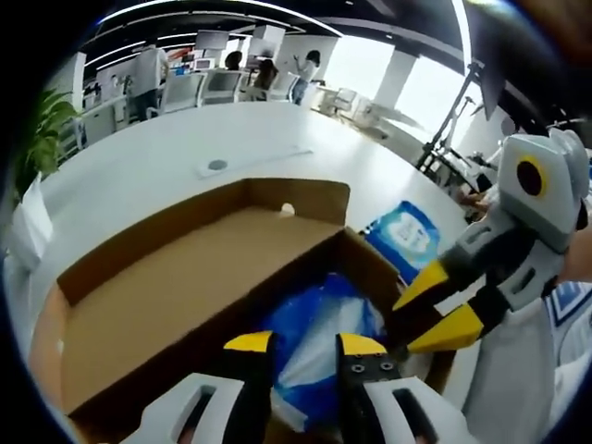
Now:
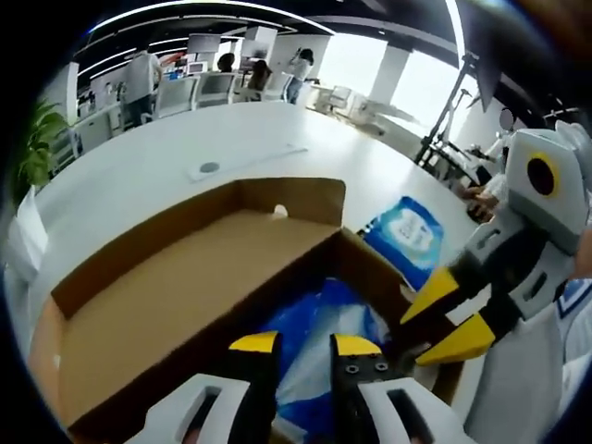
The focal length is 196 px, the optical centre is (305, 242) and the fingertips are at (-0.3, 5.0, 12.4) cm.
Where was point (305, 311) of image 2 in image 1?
[309, 301]
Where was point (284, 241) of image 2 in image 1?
[290, 238]
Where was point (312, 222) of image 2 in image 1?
[317, 221]
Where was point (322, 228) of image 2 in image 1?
[326, 226]
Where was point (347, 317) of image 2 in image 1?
[348, 309]
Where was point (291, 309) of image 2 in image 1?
[296, 299]
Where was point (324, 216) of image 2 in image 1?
[329, 216]
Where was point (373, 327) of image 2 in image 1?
[371, 320]
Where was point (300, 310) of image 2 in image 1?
[303, 301]
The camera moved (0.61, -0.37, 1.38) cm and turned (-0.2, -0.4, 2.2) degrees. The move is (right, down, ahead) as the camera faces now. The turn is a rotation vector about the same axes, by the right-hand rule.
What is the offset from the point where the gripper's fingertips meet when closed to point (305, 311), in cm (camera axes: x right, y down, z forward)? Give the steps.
In image 1: (309, 301)
Lens distortion: too large to triangulate
Depth by eye ≈ 13.8 cm
Right of the camera = (x - centre x) × depth / focal length = (305 - 305) × 13.8 / 196 = 0.0 cm
Down from the camera = (y - centre y) × depth / focal length = (311 - 242) × 13.8 / 196 = 4.9 cm
Offset = (right, down, depth) - fingertips = (0.0, 4.9, 13.8) - (-0.3, 5.0, 12.4) = (0.3, -0.1, 1.4) cm
Between the fingers? maybe
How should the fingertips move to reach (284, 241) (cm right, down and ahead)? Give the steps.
In image 1: (290, 238)
Lens distortion: small
Without the rotation = (290, 238) rotated by (0.2, 0.4, -2.2) degrees = (291, 238)
Shift in x = 291 - 284 = 7 px, too small to triangulate
Depth by eye ≈ 14.9 cm
Right of the camera = (x - centre x) × depth / focal length = (284 - 305) × 14.9 / 196 = -1.6 cm
Down from the camera = (y - centre y) × depth / focal length = (241 - 242) × 14.9 / 196 = -0.1 cm
Offset = (right, down, depth) - fingertips = (-1.6, -0.1, 14.9) - (-0.3, 5.0, 12.4) = (-1.3, -5.1, 2.5) cm
Between the fingers? no
